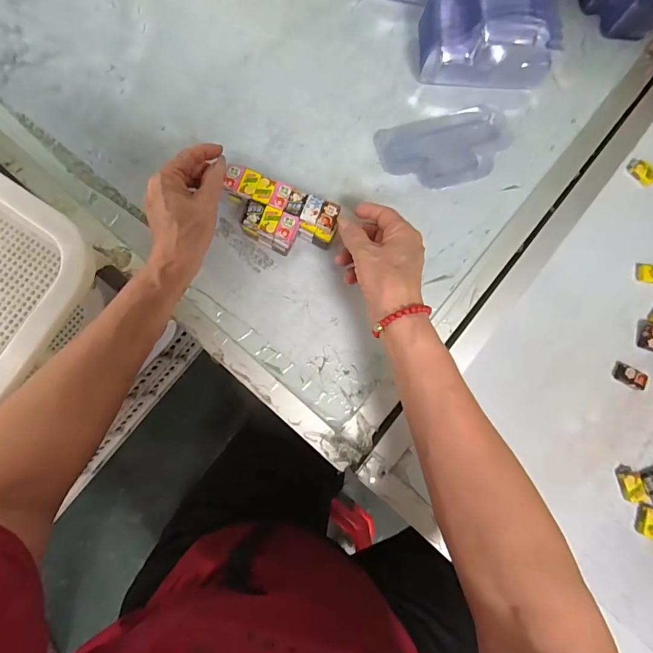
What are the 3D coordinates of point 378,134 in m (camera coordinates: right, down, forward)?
(0.056, -0.212, 0.422)

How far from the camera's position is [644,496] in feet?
1.309

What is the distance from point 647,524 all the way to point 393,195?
396 millimetres

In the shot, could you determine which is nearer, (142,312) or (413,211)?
(142,312)

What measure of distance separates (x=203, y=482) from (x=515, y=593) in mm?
398

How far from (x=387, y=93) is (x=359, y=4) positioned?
0.132 metres

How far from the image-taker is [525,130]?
440mm

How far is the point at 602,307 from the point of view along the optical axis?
0.425 m

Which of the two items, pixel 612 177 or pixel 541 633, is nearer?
pixel 541 633

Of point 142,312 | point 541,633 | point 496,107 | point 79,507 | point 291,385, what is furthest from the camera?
point 79,507

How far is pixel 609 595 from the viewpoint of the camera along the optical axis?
0.390 meters

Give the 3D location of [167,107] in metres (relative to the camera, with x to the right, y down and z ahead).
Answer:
(-0.179, -0.247, 0.415)

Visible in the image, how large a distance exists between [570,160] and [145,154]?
0.471 meters

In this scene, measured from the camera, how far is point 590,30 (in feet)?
1.555

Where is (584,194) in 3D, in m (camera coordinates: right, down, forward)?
(0.279, -0.144, 0.435)

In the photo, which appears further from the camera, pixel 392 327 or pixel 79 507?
pixel 79 507

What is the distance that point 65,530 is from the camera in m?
0.946

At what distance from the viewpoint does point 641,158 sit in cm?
44.3

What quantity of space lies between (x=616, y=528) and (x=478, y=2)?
528mm

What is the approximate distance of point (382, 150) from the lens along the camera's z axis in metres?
0.419

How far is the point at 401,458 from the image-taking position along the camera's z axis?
380 millimetres

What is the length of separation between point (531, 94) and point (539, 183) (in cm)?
11.1

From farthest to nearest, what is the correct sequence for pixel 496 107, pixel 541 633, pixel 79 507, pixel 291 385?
pixel 79 507 → pixel 496 107 → pixel 291 385 → pixel 541 633
